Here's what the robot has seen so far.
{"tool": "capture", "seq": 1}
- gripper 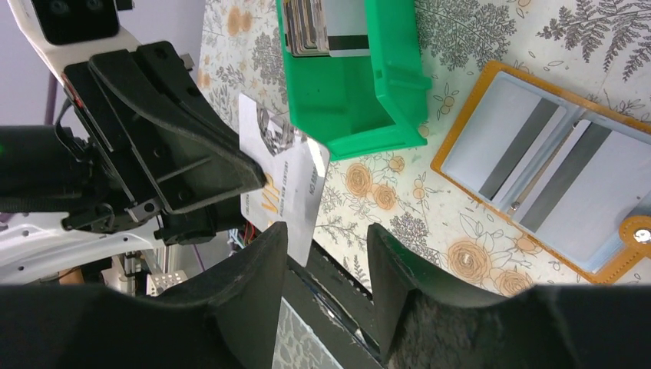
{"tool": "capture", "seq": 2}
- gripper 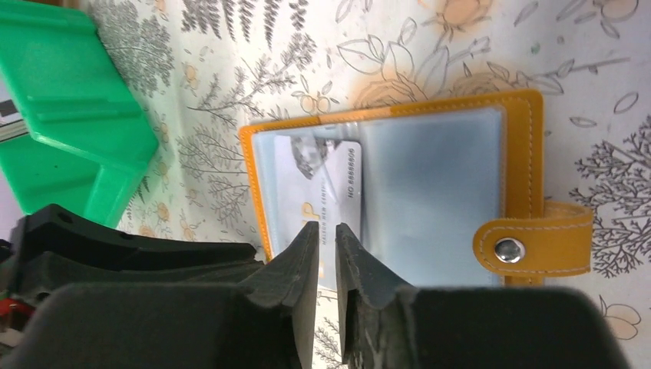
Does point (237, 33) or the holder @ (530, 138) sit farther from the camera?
point (237, 33)
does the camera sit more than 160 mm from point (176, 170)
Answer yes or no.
yes
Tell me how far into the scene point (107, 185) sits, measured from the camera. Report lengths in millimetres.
approximately 261 mm
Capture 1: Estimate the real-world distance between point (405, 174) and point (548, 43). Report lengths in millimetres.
approximately 159 mm
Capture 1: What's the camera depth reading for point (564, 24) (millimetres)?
approximately 231 mm
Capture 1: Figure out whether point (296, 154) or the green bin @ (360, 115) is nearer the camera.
point (296, 154)
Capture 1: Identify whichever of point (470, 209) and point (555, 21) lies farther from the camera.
point (470, 209)
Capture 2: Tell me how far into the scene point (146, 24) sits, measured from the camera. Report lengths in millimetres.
approximately 246 mm
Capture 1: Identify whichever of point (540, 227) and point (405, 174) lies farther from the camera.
point (405, 174)
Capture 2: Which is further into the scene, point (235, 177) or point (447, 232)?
point (235, 177)
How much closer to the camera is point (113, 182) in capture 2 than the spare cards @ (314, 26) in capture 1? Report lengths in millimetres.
45 mm
